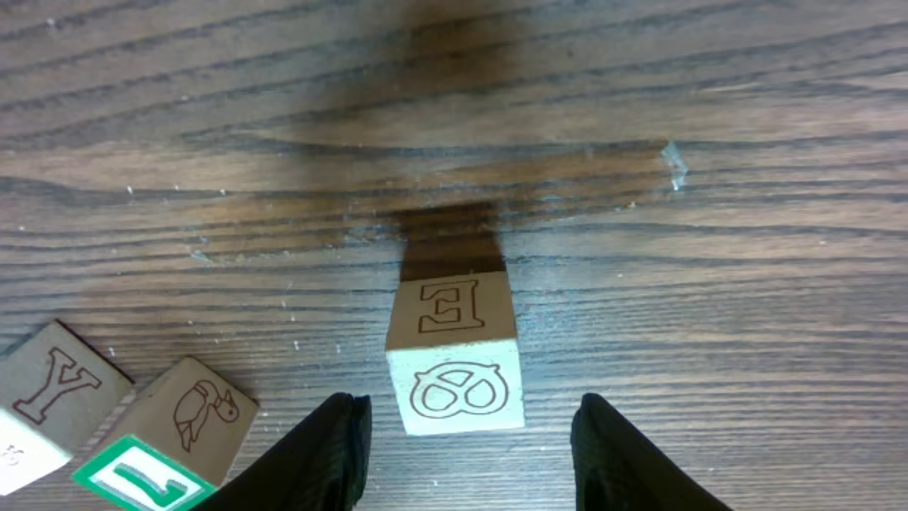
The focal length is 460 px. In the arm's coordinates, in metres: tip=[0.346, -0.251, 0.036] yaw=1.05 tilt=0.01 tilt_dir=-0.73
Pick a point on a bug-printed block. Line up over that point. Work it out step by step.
Bug-printed block: pixel (451, 354)
Spot straight below the gripper: (452, 376)
Error right in the picture ≈ 0.000 m
Error up in the picture ≈ 0.007 m
Picture right, in the arm's axes = (cos(yaw), sin(yaw)) = (cos(1.05), sin(1.05)) = (0.498, 0.867)
Picture up, in the arm's axes = (-sin(yaw), cos(yaw)) = (-0.867, 0.498)
Move = error right * picture right + error up * picture up = 0.000 * (0.498, 0.867) + 0.007 * (-0.867, 0.498) = (-0.006, 0.003) m
New position = tip + move = (0.346, -0.251) + (-0.006, 0.003) = (0.340, -0.248) m
Distance to move = sqrt((-0.006)^2 + 0.003^2) = 0.007 m
Already lined up (within 0.02 m)? 0.007 < 0.02, so yes
